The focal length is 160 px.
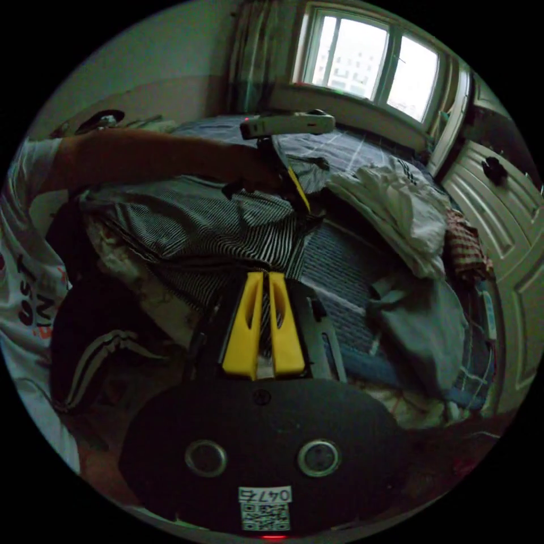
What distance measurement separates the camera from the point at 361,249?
435 mm

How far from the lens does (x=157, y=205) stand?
17.79 inches

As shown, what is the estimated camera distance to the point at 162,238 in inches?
15.68

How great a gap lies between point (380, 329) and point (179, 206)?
683mm

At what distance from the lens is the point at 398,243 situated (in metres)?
0.36

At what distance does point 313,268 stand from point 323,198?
305mm

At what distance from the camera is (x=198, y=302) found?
0.33 metres

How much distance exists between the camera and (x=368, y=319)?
1.088 feet

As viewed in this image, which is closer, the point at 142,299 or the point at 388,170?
the point at 142,299

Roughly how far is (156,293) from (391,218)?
0.69 metres

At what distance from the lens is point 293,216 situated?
1.499ft

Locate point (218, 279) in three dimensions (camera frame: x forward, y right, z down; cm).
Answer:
(34.5, -11.9, 0.7)

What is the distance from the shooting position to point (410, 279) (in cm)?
35.6

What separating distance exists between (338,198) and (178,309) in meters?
0.58

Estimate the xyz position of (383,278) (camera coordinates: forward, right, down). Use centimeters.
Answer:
(37.5, 30.7, 0.5)

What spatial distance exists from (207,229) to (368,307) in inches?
18.57

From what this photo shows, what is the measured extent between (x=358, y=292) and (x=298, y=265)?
16.8cm

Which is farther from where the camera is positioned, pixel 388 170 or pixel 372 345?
pixel 388 170

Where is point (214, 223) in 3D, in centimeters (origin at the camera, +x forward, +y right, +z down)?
(43.6, -16.8, -15.6)

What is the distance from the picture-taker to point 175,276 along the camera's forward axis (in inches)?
13.96
